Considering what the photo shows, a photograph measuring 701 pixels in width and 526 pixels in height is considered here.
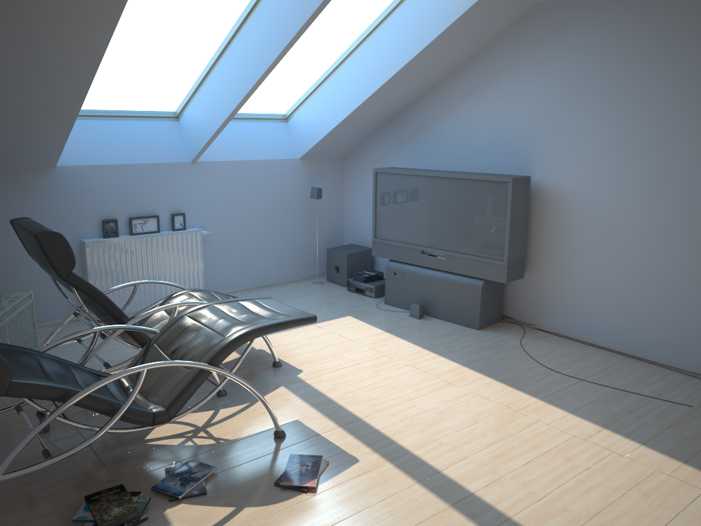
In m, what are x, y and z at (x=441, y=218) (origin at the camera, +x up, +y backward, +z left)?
(0.43, -5.93, -0.89)

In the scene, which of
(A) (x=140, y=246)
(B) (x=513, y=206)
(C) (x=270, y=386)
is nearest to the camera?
(C) (x=270, y=386)

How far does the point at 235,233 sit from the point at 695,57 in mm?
4702

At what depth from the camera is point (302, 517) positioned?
9.73 feet

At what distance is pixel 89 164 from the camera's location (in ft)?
19.0

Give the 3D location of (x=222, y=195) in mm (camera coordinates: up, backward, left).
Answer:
(747, -6726, 1415)

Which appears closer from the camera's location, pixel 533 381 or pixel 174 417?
pixel 174 417

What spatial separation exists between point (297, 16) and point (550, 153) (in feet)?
8.20

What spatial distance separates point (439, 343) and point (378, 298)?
154 cm

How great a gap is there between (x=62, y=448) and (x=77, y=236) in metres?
2.77

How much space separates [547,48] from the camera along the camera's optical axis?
5312 millimetres

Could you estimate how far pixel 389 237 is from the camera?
6461mm

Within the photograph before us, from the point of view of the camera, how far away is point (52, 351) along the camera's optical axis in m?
5.15

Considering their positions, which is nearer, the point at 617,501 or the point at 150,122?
the point at 617,501

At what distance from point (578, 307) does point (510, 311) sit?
75 centimetres

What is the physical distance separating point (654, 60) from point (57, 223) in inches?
209

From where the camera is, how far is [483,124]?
19.5 ft

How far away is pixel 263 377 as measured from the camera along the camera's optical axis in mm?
4638

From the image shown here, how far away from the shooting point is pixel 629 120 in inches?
191

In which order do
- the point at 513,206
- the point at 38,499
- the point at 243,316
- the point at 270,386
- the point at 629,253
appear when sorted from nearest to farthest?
the point at 38,499 → the point at 243,316 → the point at 270,386 → the point at 629,253 → the point at 513,206

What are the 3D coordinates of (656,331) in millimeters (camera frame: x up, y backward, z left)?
(-555, -4896, -2471)

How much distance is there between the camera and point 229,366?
15.9 feet

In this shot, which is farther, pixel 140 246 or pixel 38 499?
pixel 140 246
